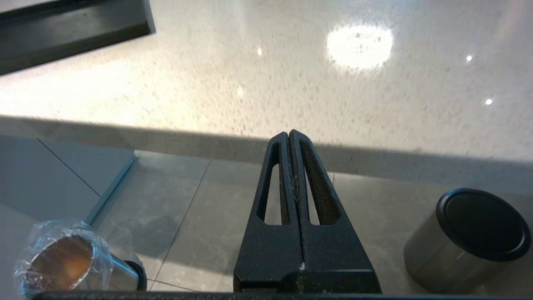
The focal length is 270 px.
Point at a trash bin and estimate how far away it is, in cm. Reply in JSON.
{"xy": [471, 236], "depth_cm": 65.8}
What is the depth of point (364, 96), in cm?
25.8
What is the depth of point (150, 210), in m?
1.141
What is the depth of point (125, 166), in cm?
122.9
